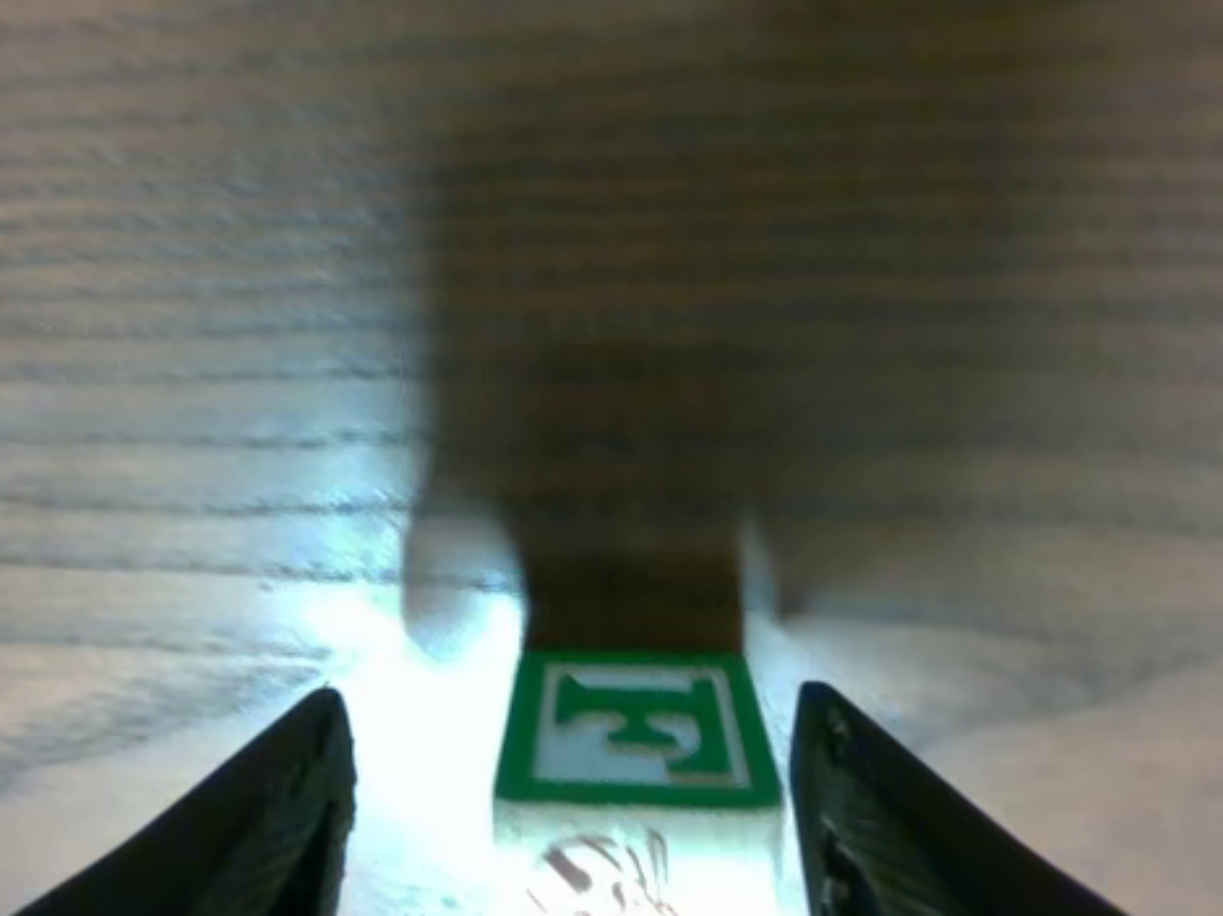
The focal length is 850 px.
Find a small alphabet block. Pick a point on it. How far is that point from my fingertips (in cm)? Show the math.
Where the fingertips would meet: pixel (556, 761), depth ~ 9.5 cm
Small alphabet block: pixel (637, 784), depth ~ 8.5 cm
Ahead = object depth - fingertip depth = 8.5 - 9.5 = -1.0 cm
Right of the fingertips ~ 0.8 cm
Down from the fingertips ~ -0.1 cm
Straight-line distance = sqrt(ahead**2 + right**2 + down**2) = sqrt((-1.0)**2 + 0.8**2 + (-0.1)**2) = 1.3 cm
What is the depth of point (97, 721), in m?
0.121
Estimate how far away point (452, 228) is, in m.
0.098
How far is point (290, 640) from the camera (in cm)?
11.5
